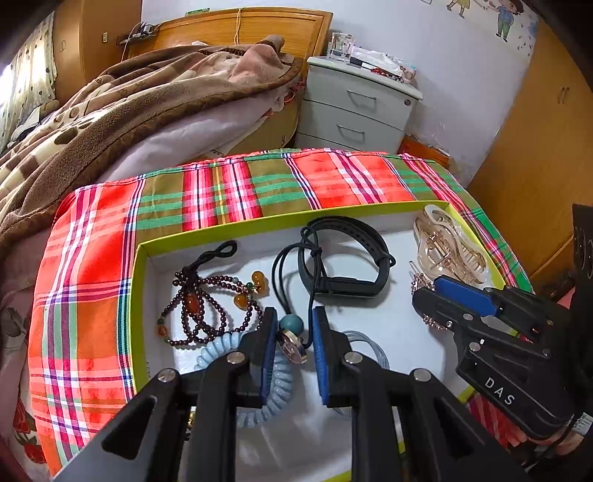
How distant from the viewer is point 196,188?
19.2 cm

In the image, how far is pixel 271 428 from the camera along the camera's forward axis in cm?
9.6

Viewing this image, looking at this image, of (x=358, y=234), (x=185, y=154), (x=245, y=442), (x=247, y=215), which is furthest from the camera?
(x=185, y=154)

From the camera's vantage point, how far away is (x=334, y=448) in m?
0.09

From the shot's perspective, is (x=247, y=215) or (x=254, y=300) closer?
(x=254, y=300)

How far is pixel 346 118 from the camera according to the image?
2.245ft

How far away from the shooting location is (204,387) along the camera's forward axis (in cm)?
6.0

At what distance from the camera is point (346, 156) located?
0.26 metres

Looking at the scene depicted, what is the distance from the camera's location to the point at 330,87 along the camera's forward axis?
61.0 centimetres

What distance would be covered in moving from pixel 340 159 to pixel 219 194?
0.14 meters

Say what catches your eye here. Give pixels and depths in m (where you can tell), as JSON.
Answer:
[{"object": "black watch band", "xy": [344, 256]}, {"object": "grey nightstand", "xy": [356, 108], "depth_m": 0.644}, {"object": "teal bead", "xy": [290, 323], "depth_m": 0.120}, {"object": "pale blue coil tie", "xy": [274, 389]}, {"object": "wooden wardrobe", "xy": [537, 148]}, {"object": "round pendant", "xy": [292, 348], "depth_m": 0.114}]

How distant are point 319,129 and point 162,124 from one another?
0.60 meters

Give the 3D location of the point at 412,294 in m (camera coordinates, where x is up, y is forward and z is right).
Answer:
(-0.031, 0.159, 0.093)

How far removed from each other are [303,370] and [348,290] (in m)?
0.06

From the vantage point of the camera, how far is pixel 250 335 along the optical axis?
3.78 inches

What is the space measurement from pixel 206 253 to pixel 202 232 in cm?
1.4

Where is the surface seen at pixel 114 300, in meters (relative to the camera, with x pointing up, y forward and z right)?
(-0.032, 0.120, -0.123)

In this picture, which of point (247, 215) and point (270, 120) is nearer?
point (247, 215)
